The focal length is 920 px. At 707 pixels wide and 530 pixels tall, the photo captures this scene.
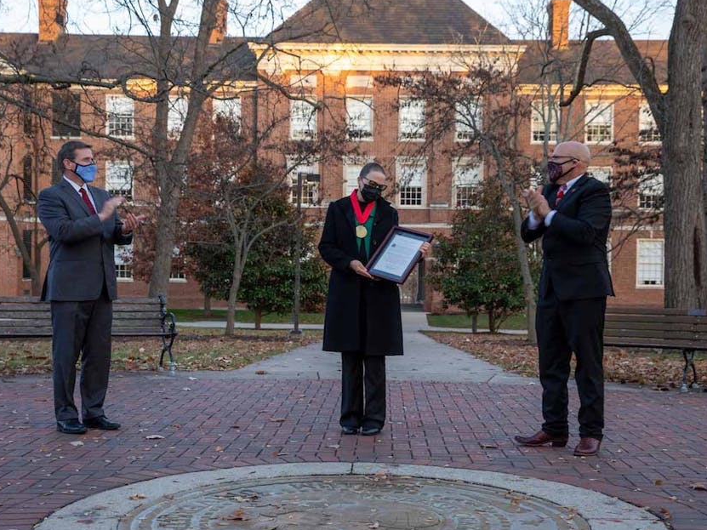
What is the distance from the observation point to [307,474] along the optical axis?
522cm

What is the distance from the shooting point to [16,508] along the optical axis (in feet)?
14.9

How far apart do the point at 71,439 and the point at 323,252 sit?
2.24 m

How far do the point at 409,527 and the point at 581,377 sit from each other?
2.50 meters

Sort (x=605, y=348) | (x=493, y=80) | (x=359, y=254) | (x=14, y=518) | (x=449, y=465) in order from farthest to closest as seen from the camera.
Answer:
1. (x=493, y=80)
2. (x=605, y=348)
3. (x=359, y=254)
4. (x=449, y=465)
5. (x=14, y=518)

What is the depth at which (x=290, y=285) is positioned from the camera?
27.5 metres

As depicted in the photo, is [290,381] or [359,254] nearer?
[359,254]

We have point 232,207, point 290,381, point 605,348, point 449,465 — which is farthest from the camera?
point 232,207

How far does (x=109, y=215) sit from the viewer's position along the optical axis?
21.8ft

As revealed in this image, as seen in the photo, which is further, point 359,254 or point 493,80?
point 493,80

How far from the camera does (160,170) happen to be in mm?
19596

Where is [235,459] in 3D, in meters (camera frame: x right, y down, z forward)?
(-0.75, 1.23, 5.80)

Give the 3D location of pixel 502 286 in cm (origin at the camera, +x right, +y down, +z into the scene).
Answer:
(436, 62, 2675)

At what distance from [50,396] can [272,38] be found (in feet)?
47.4

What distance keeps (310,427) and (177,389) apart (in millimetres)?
2946

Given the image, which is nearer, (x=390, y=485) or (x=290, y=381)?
(x=390, y=485)

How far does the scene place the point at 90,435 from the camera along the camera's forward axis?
263 inches

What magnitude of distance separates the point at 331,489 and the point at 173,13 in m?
17.6

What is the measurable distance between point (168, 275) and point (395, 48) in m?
25.3

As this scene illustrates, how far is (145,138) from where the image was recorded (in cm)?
2072

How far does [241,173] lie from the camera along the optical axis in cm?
2705

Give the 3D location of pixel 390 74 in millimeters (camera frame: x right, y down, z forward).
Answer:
(867, -4509, 21728)

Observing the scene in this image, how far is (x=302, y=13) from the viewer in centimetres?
4285
